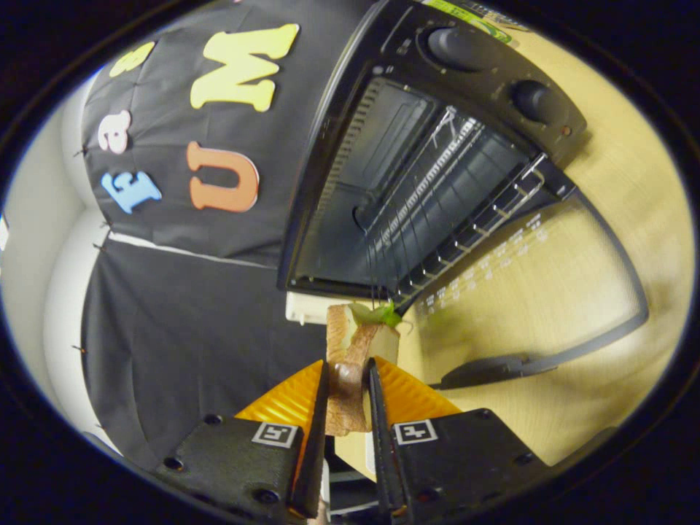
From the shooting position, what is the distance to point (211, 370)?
0.81 m

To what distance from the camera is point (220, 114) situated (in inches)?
19.72

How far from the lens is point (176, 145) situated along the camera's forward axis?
1.907 ft

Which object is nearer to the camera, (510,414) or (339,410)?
(339,410)

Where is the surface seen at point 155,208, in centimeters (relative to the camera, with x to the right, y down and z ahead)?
(-92.3, -31.1, 83.1)

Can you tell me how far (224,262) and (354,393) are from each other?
1101mm

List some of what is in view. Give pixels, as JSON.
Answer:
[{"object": "plain white wall", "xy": [33, 240]}]

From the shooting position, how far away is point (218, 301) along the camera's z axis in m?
0.96

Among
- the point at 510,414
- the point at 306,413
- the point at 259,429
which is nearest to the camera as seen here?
the point at 259,429

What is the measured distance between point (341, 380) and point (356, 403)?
0.71 inches

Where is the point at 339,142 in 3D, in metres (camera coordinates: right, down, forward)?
(-0.006, -0.082, 0.125)

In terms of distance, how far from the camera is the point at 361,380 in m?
0.12

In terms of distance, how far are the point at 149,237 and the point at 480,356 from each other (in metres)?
1.51

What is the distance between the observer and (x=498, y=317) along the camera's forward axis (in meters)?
0.20

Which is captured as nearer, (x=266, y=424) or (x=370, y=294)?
(x=266, y=424)

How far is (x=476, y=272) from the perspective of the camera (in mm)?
243

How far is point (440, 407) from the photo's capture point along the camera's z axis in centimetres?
7.8

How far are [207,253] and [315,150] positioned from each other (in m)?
1.15
